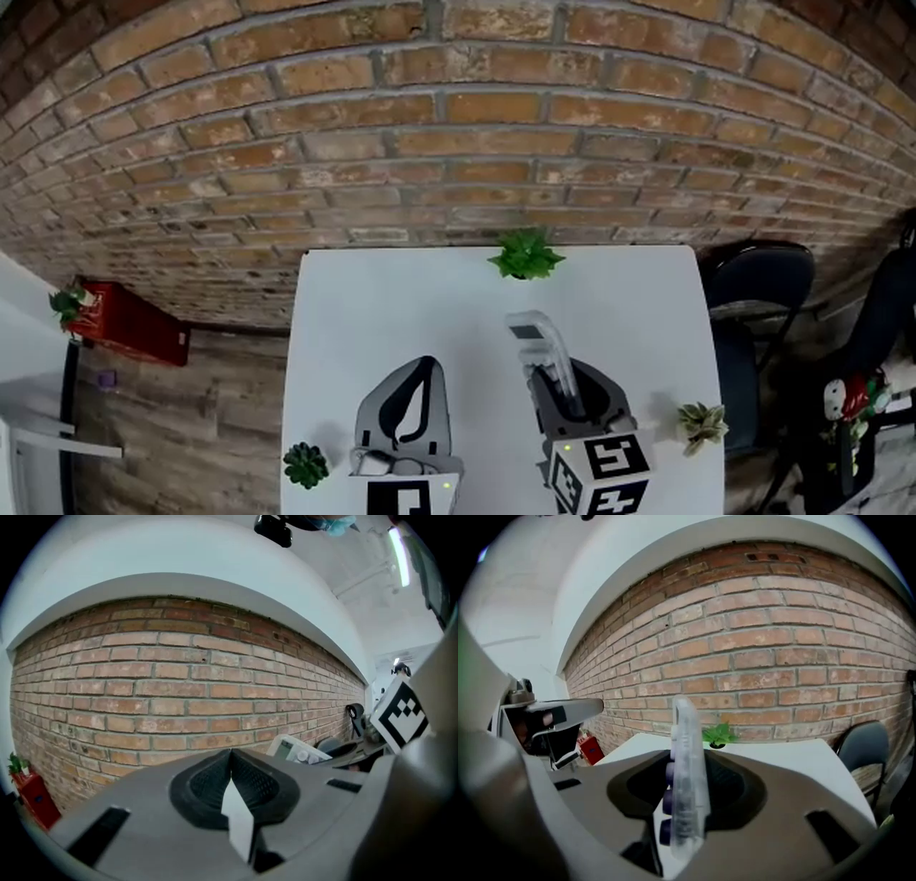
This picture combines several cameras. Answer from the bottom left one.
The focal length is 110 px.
**Point (x=182, y=642) to the calculator at (x=295, y=749), how far? Reply in plain English.**
From point (x=182, y=642) to the calculator at (x=295, y=749) it is 42.2 cm.

**Point (x=247, y=668) to point (x=307, y=688), how far? Reply in plain English.**
From point (x=247, y=668) to point (x=307, y=688) it is 39.7 cm.

**Point (x=302, y=656) to point (x=219, y=779), how far? Reply in plain English.**
From point (x=302, y=656) to point (x=219, y=779) it is 68.3 cm.

**Point (x=154, y=755) to point (x=188, y=635), how far? Reply in plain English.**
From point (x=154, y=755) to point (x=188, y=635) it is 41.3 cm.

